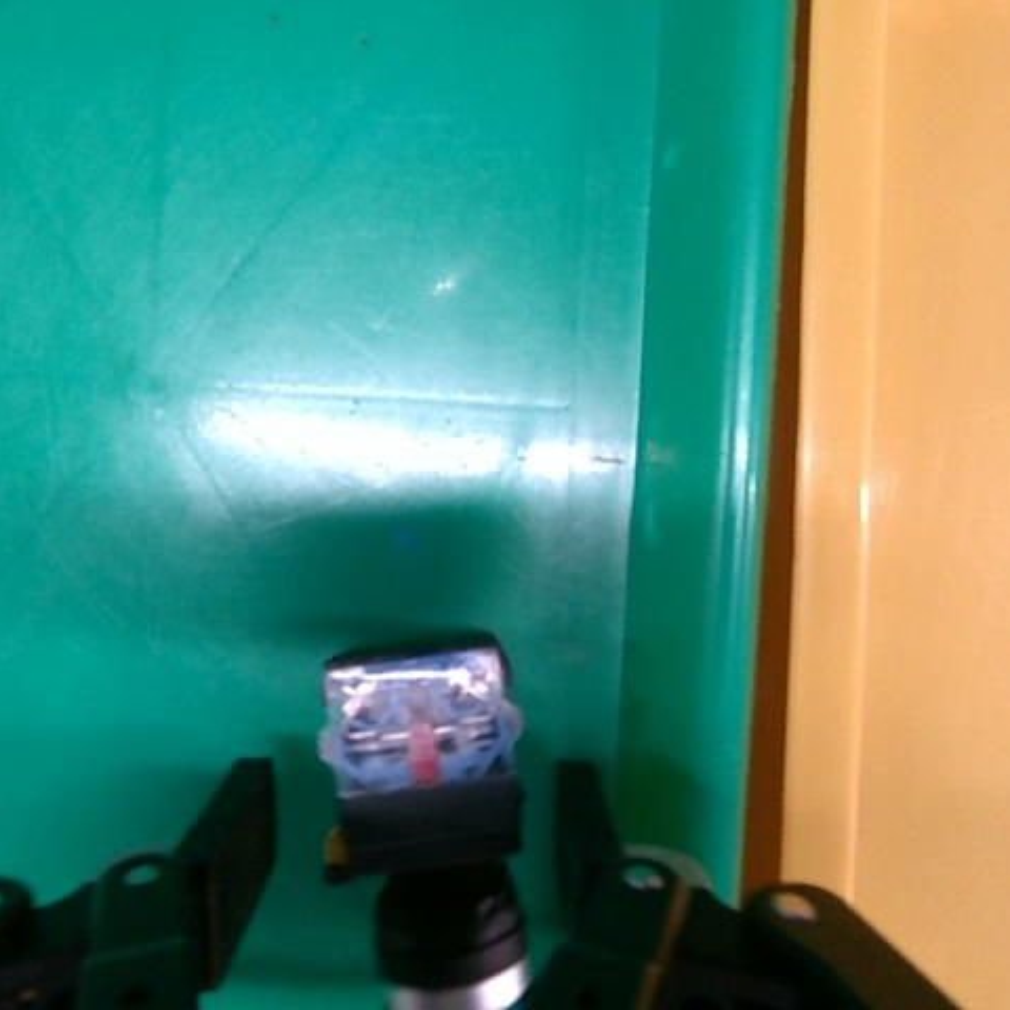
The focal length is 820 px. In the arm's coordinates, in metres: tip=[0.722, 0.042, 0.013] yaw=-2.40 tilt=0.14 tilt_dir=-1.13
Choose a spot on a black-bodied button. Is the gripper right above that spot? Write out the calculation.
Black-bodied button: pixel (419, 745)
Where the gripper would land: (418, 804)
Offset right in the picture ≈ 0.000 m
Offset up in the picture ≈ 0.016 m
Picture right, in the arm's axes = (cos(yaw), sin(yaw)) = (cos(-2.40), sin(-2.40)) = (-0.737, -0.675)
Picture up, in the arm's axes = (-sin(yaw), cos(yaw)) = (0.675, -0.737)
Move = offset right * picture right + offset up * picture up = 0.000 * (-0.737, -0.675) + 0.016 * (0.675, -0.737) = (0.011, -0.012) m
Goal = tip + move = (0.722, 0.042) + (0.011, -0.012) = (0.733, 0.030) m
Length of the move = sqrt(0.011^2 + (-0.012)^2) = 0.016 m
Lined up (within 0.02 m)? 0.016 < 0.02, so yes
